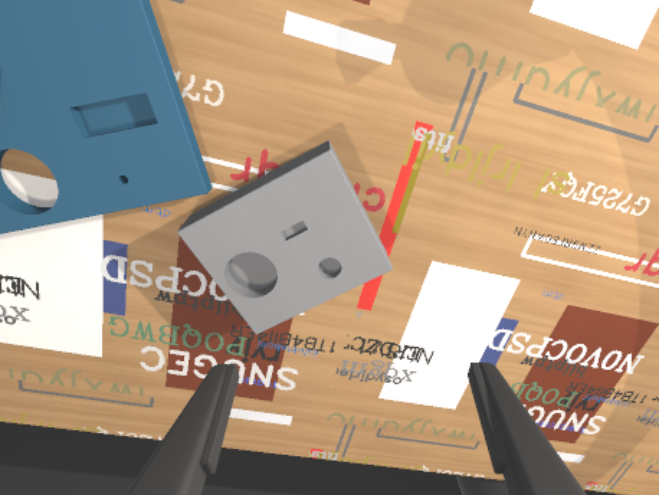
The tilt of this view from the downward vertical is 24 degrees.
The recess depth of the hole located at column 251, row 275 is 1 cm.
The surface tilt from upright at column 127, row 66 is 90 degrees.
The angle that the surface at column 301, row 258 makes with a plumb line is 90 degrees.
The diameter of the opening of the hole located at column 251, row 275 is 3 cm.
